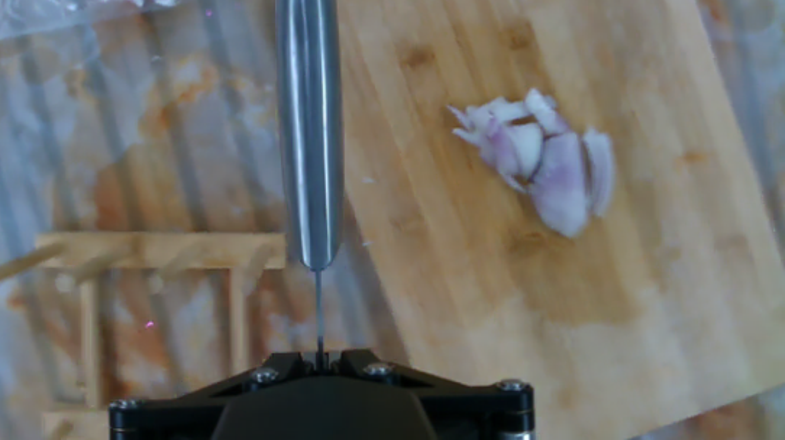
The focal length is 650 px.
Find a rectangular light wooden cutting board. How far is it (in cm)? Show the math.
Location: (629, 314)
Opposite edges: (367, 239), (731, 114)
Span in the image = sqrt((731 - 367)**2 + (239 - 114)**2) = 385 px
Actual span ~ 23.3 cm
Depth = focal length * actual span / span in the image = 650 * 23.3 / 385 = 39.3 cm
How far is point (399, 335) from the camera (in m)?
0.423
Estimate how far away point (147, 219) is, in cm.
42.4
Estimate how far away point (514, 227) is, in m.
0.402
